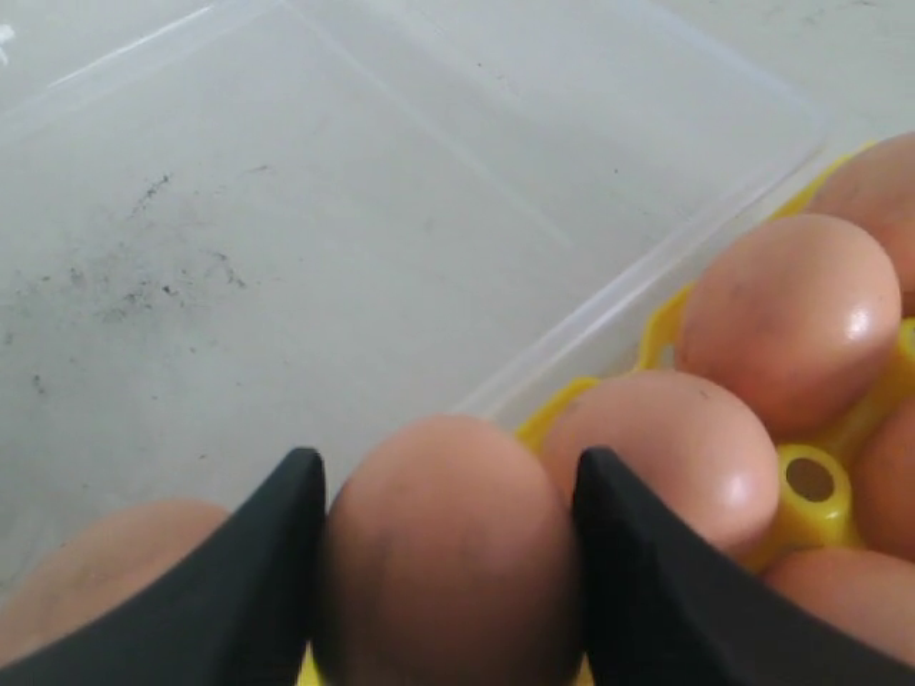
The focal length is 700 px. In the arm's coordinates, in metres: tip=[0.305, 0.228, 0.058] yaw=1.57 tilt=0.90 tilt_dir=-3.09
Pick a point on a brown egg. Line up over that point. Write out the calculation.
Brown egg: at (443, 572)
Where the gripper would land: (452, 500)
Offset right in the picture ~ 0.000 m
Offset up in the picture ~ -0.017 m
Picture right, in the arm's axes = (cos(yaw), sin(yaw)) = (cos(1.57), sin(1.57)) = (0.001, 1.000)
Picture up, in the arm's axes = (-sin(yaw), cos(yaw)) = (-1.000, 0.001)
Move = offset right * picture right + offset up * picture up = 0.000 * (0.001, 1.000) + (-0.017) * (-1.000, 0.001) = (0.017, 0.000) m
Goal = tip + move = (0.305, 0.228) + (0.017, 0.000) = (0.322, 0.228) m
Length of the move = sqrt(0.017**2 + 0.000**2) = 0.017 m
Lined up to begin with (within 0.02 m)? 0.017 < 0.02, so yes
